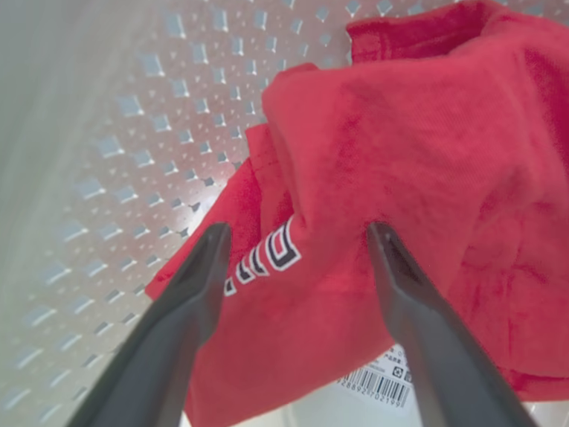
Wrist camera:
- farther of the point at (528, 327) and the point at (19, 164): The point at (19, 164).
- the point at (515, 346) or the point at (85, 66) nearer camera: The point at (515, 346).
- depth of the point at (358, 381): 7.2 inches.
- estimated depth of the point at (62, 20): 9.1 inches.
- the point at (79, 84) distance from viewpoint: 9.0 inches.
- direct distance the point at (515, 346)–the point at (358, 381): 3.3 inches.
